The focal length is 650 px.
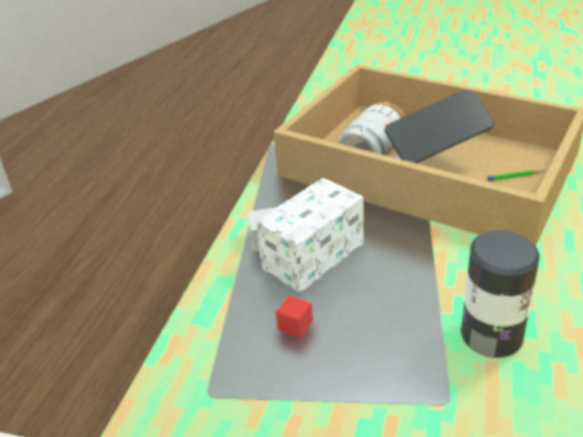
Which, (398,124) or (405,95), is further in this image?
(405,95)

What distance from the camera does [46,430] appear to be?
5.475 ft

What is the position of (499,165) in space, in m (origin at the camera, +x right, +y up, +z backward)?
(0.309, 0.079, -0.946)

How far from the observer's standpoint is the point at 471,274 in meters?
0.629

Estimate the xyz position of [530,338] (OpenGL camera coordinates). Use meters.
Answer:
(0.255, -0.127, -0.688)

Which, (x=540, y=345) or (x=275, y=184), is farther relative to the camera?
(x=275, y=184)

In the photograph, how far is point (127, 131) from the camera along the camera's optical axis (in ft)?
9.433

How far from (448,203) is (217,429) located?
1.312ft

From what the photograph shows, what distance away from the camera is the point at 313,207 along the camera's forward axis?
0.772 metres

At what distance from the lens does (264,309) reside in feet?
2.454

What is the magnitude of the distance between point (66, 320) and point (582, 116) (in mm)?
1582

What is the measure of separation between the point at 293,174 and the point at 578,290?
1.365 feet

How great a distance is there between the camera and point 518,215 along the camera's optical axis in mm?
778

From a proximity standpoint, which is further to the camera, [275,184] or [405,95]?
[405,95]

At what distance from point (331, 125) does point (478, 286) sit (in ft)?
1.613

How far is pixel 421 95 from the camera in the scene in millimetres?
1045

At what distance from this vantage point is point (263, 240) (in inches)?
30.21

